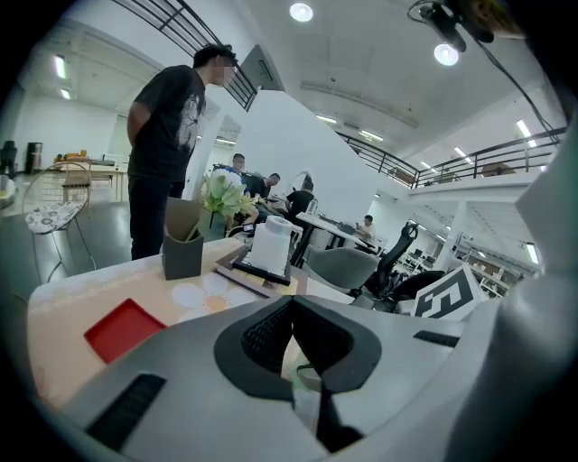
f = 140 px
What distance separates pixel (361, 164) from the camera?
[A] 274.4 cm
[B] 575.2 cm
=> A
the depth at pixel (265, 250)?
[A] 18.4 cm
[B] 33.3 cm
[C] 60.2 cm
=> B
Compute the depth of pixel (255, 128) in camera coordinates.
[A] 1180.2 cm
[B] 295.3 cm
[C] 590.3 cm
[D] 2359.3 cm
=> B
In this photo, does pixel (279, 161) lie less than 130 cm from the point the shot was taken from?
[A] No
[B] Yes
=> A
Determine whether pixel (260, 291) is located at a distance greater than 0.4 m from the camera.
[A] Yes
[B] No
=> B
